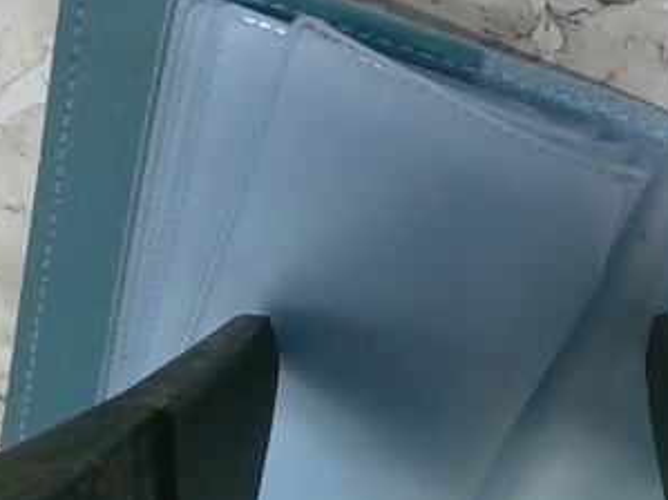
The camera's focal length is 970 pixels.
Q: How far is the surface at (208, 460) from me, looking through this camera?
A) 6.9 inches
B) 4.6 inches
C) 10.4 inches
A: B
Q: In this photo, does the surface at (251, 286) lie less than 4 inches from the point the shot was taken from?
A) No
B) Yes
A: A
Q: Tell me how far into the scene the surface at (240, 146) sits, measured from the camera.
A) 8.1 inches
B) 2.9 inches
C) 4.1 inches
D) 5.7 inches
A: D
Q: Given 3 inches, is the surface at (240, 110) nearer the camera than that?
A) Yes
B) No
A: B
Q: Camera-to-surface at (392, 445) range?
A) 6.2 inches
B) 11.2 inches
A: A
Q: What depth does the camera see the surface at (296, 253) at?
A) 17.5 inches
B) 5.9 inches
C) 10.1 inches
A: B
